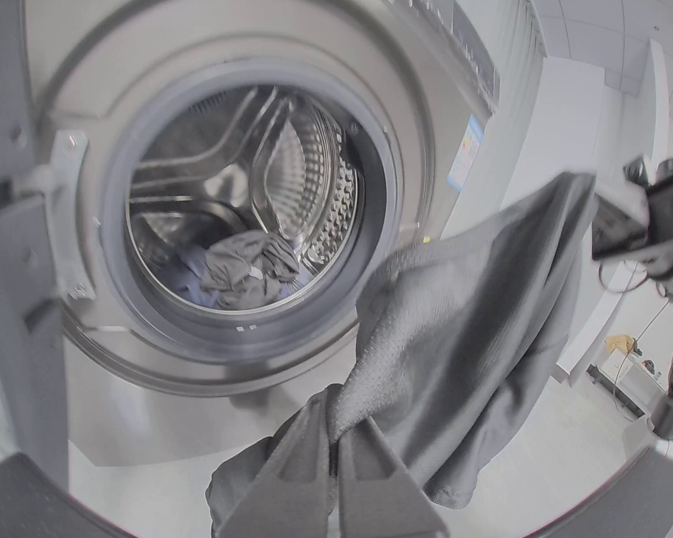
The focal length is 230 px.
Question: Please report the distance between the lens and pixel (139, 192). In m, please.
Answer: 0.332

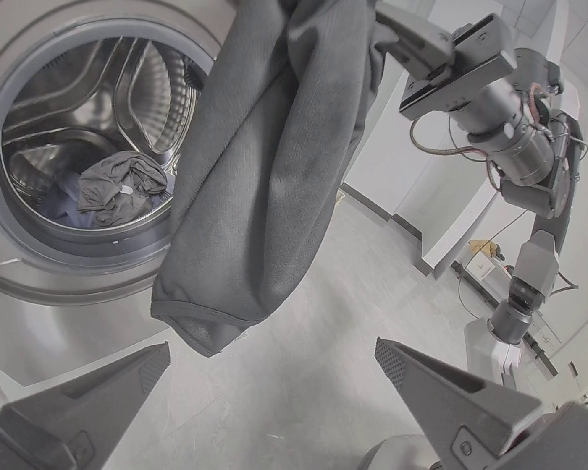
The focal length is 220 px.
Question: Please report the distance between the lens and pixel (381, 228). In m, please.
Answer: 2.123

